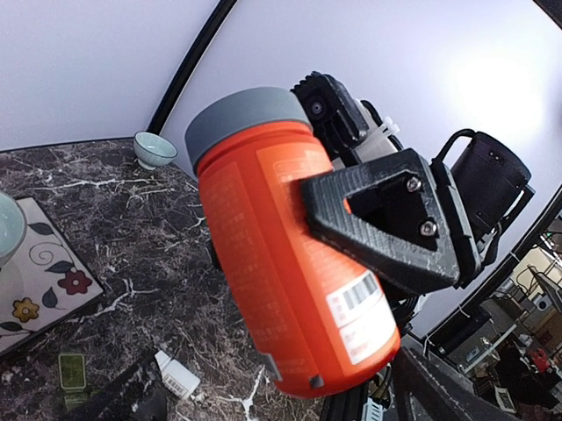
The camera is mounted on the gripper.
Please report the distance between the lens and point 424,269.
A: 18.7 cm
B: 10.0 cm
Answer: B
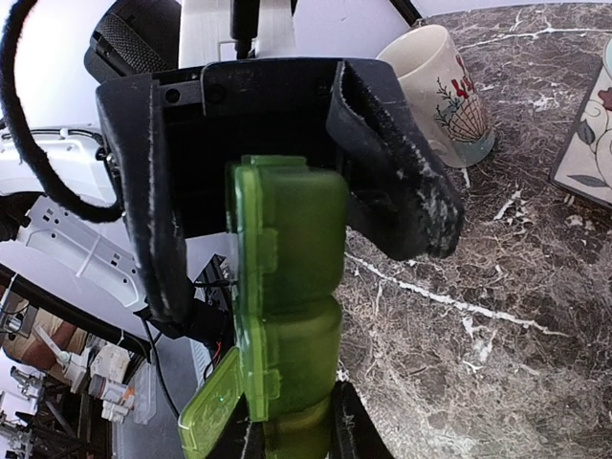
Please report the distance between the lens and point 487,305.
A: 3.4 cm
B: 23.8 cm
C: 6.6 cm
D: 12.5 cm
Answer: B
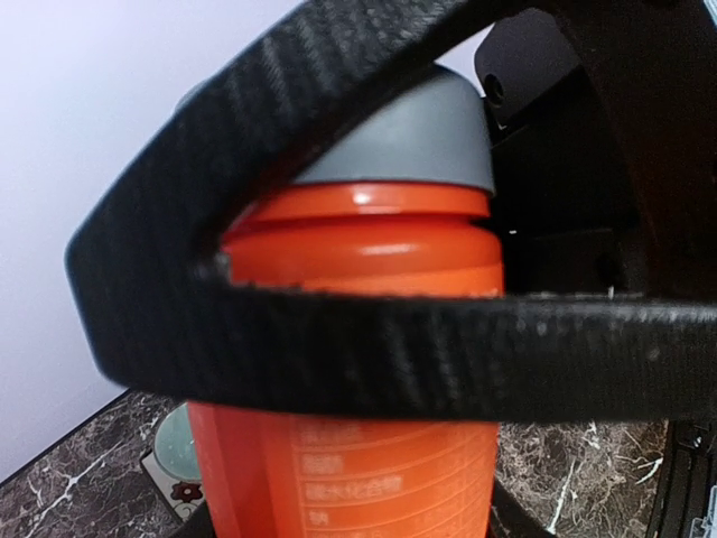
Please report the distance between the lens and point 337,446.
A: 4.7 cm
B: 20.0 cm
C: 9.7 cm
D: 41.3 cm
Answer: A
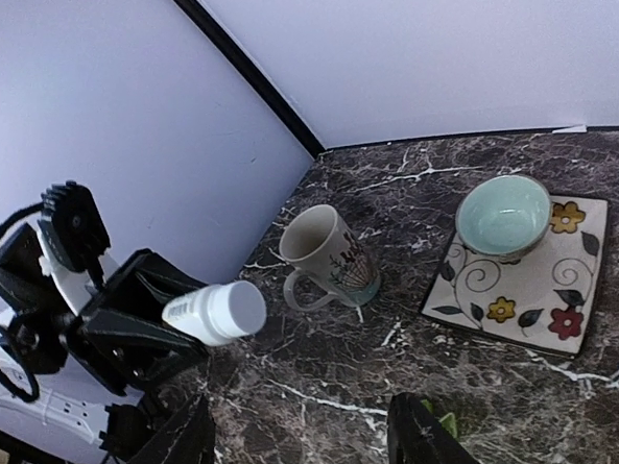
Please report the distance between the lens and point 95,160.
A: 37.8 cm
B: 60.3 cm
Answer: B
